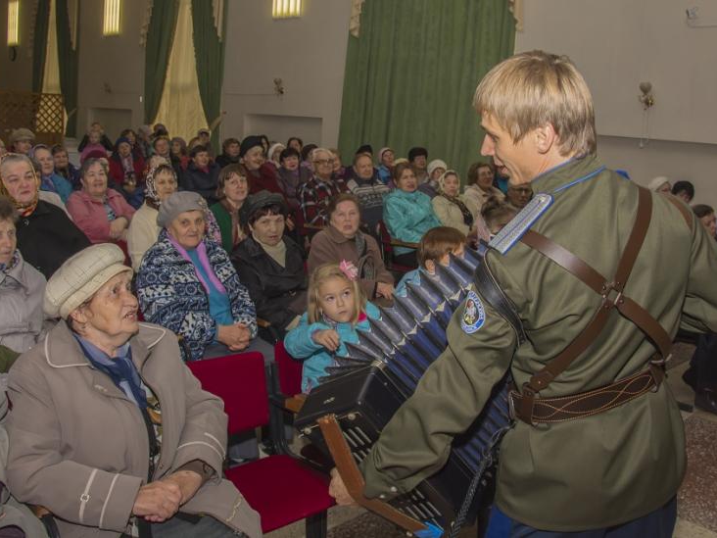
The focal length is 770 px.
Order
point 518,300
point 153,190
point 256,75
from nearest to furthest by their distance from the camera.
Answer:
1. point 518,300
2. point 153,190
3. point 256,75

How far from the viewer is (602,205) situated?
145 centimetres

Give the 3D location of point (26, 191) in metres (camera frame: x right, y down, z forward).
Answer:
(-1.89, -0.44, 4.38)

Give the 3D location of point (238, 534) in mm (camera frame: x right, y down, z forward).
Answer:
(-346, 765, 2216)

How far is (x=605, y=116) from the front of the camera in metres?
9.24

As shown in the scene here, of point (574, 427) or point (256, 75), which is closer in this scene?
point (574, 427)

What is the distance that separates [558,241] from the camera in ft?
4.63

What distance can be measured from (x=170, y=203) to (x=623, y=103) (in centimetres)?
677

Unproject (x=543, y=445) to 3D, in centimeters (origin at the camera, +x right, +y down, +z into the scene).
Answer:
(36, 34, 151)

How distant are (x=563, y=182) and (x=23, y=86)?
2220 centimetres

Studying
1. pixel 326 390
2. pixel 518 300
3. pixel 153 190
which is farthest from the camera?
pixel 153 190

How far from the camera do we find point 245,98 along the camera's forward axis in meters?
14.7

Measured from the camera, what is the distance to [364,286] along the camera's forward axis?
4715mm

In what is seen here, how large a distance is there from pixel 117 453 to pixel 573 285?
4.60ft

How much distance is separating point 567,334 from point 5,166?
387cm

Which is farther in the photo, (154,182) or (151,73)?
(151,73)

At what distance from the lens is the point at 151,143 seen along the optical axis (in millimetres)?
12589

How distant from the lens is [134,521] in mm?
2118

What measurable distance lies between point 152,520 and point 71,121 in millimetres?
19261

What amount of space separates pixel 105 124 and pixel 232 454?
55.5ft

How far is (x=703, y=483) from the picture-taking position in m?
3.68

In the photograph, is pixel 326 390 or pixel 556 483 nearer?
pixel 556 483

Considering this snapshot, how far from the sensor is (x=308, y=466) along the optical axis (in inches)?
106
